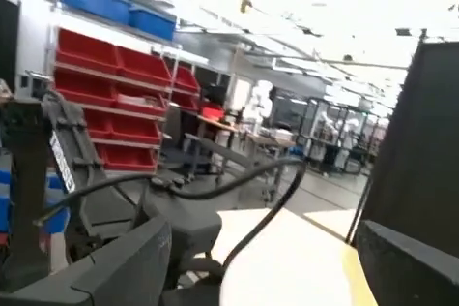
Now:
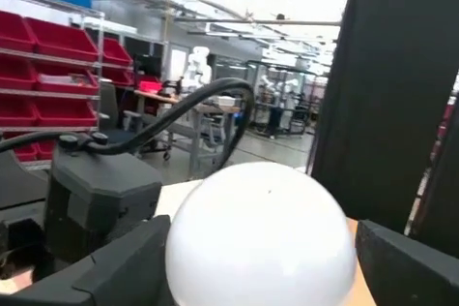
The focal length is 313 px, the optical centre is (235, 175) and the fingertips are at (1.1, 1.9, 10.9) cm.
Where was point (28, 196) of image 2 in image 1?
[118, 216]
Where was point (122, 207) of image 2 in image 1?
[189, 242]
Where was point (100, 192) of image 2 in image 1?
[175, 227]
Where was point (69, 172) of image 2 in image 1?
[154, 209]
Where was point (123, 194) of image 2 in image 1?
[191, 232]
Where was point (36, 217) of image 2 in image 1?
[124, 234]
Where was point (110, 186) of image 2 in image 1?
[183, 224]
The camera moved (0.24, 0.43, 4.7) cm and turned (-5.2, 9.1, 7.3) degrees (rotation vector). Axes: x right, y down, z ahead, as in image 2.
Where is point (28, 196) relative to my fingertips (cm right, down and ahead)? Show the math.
In image 1: (118, 216)
Lens distortion: small
Without the rotation = (118, 216) rotated by (5.2, -9.1, -7.3) degrees = (64, 208)
Disparity in x = 64 − 28 = 36 px
Pixels from centre = 64 − 235 = -171 px
Depth = (focal length × move right − pixels from centre × move ahead) / disparity = (313 × 0.24 − (-171) × 4.7) / 36 = (75.12 − (-803.7)) / 36 = 878.82 / 36 = 24.4 cm
Right of the camera ≈ -16.3 cm
Down from the camera ≈ 1.6 cm
Offset = (right, down, depth) − fingertips = (-16.3, 1.6, 24.4) − (1.1, 1.9, 10.9) = (-17.4, -0.3, 13.5) cm
If I closed now, would that point be between the fingertips? no
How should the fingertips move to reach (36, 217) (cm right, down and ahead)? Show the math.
In image 1: (124, 234)
Lens distortion: small
Without the rotation = (124, 234) rotated by (5.2, -9.1, -7.3) degrees = (74, 226)
Disparity in x = 74 − 36 = 38 px
Pixels from centre = 74 − 235 = -161 px
Depth = (focal length × move right − pixels from centre × move ahead) / disparity = (313 × 0.24 − (-161) × 4.7) / 38 = (75.12 − (-756.7)) / 38 = 831.82 / 38 = 21.9 cm
Right of the camera ≈ -14.1 cm
Down from the camera ≈ 2.9 cm
Offset = (right, down, depth) − fingertips = (-14.1, 2.9, 21.9) − (1.1, 1.9, 10.9) = (-15.2, 1.0, 11.0) cm
If I closed now, would that point be between the fingertips? no
